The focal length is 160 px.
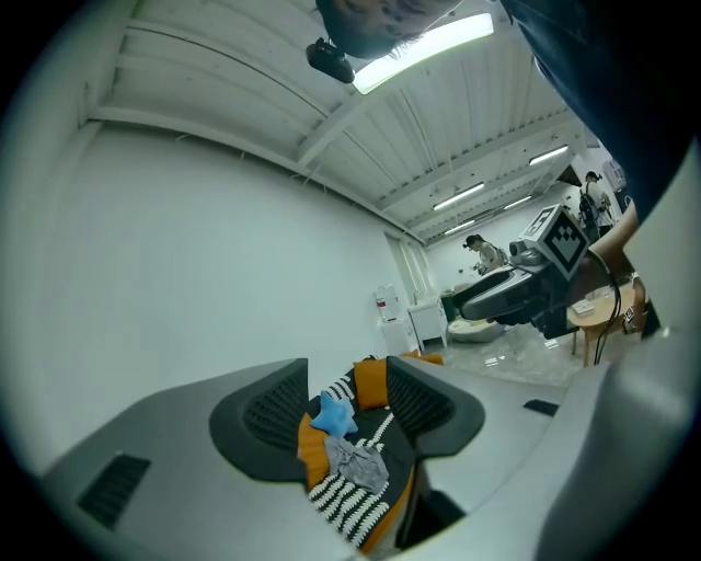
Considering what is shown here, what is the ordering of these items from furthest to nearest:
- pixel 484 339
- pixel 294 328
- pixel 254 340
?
pixel 484 339, pixel 294 328, pixel 254 340

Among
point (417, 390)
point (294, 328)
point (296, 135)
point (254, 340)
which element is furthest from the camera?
point (296, 135)

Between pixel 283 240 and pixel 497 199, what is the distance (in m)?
6.172

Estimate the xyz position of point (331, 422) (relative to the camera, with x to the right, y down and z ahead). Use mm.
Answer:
(-111, 891, 817)

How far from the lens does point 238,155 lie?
1291 mm

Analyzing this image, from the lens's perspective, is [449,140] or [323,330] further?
[449,140]

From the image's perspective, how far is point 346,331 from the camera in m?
1.588

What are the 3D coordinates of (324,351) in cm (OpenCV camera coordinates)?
(-20.4, 61.7, 129.3)

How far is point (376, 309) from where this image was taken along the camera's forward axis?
7.122 feet

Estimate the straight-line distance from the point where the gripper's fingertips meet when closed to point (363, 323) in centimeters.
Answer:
180.1

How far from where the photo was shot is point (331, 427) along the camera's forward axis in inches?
31.19

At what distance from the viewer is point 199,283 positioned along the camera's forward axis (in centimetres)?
77.4

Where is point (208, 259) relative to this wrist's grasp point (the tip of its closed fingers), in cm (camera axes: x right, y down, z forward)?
(-89.0, -16.2, 74.6)

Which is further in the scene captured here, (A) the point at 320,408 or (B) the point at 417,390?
(A) the point at 320,408

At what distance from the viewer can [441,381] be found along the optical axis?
0.067 m

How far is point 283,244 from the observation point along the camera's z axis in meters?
1.405

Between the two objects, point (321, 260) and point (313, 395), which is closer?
point (313, 395)

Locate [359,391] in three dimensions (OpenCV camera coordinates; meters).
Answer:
(0.085, 0.959, 1.217)

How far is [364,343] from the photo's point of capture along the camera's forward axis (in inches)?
67.25

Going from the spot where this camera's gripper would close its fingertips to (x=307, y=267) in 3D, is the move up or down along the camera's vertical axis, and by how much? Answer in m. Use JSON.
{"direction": "up", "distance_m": 0.135}

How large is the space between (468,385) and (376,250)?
293.6 cm

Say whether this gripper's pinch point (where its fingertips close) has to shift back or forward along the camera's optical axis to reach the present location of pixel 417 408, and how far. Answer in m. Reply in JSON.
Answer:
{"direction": "back", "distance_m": 0.038}

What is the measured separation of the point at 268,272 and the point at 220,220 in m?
0.527

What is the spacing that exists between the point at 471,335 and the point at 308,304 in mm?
2704

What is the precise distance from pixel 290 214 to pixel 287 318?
1.081 m

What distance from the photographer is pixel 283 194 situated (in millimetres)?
1651

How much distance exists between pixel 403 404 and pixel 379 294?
214.7 centimetres
